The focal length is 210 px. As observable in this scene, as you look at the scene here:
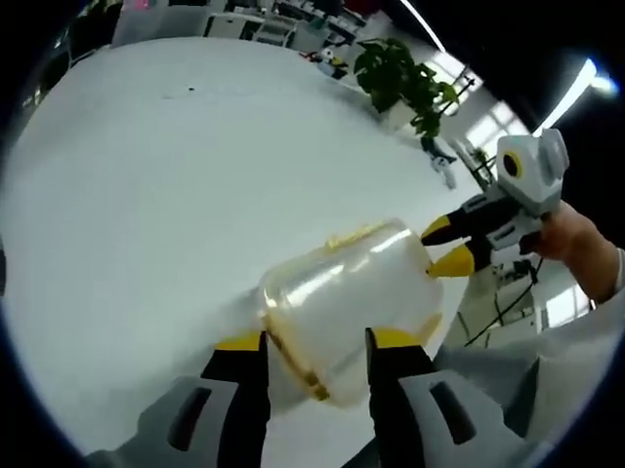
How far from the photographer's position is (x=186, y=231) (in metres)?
0.17

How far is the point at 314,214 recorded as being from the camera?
256 mm

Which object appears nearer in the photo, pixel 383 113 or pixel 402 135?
pixel 383 113

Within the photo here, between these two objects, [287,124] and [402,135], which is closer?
[287,124]

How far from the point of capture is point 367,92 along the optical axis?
1.832ft

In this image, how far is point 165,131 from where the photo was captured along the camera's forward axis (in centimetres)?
20.1

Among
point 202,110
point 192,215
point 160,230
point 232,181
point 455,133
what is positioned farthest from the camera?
point 455,133

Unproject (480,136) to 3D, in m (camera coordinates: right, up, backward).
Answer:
(3.835, 2.318, -3.304)

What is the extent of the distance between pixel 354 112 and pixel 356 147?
20.9 centimetres

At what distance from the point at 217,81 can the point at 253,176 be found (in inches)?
11.61

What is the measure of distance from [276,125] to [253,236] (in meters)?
0.22

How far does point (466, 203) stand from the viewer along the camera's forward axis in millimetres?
195

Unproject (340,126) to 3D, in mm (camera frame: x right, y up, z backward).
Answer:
(51, 248, -421)

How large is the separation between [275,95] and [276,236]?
1.138 feet

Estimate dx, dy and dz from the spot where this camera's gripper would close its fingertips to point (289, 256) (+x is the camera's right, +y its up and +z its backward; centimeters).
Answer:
(-2.6, 2.8, -8.7)

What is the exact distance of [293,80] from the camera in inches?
18.14

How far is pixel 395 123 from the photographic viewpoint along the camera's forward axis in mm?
535

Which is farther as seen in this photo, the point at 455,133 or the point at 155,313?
the point at 455,133

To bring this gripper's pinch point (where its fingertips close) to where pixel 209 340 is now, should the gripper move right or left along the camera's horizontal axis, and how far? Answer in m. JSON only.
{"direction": "left", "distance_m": 0.086}

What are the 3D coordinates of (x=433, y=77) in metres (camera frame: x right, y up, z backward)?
(0.359, 0.492, -0.425)

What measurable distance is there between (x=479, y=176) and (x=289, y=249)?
311.4cm

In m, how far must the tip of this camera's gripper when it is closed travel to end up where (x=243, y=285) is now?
0.08

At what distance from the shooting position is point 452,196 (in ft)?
2.04

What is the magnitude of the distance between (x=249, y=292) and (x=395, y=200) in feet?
1.02

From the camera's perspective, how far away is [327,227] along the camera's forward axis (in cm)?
25.6

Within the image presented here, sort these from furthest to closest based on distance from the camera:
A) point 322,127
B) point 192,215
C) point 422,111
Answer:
point 422,111 > point 322,127 > point 192,215

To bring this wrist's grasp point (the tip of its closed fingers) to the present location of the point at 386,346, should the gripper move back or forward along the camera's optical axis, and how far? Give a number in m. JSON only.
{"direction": "back", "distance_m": 0.040}
